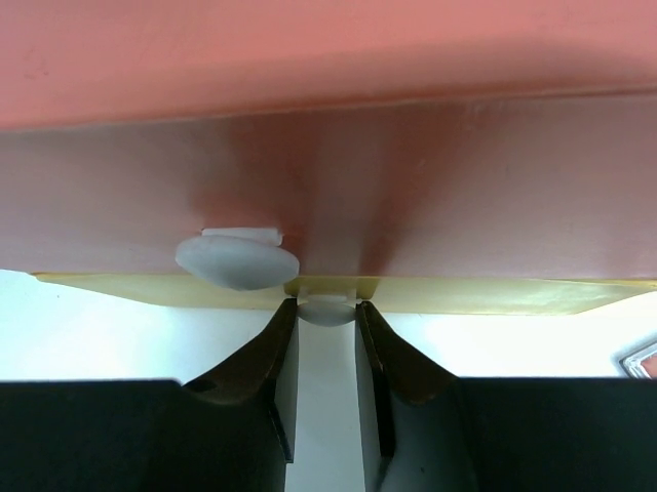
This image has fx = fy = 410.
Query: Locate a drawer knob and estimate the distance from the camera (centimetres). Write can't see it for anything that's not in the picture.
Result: x=326, y=311, 13.9 cm
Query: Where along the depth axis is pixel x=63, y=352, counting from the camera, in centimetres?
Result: Around 19.7 cm.
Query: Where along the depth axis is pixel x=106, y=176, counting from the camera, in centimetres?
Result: Around 6.3 cm.
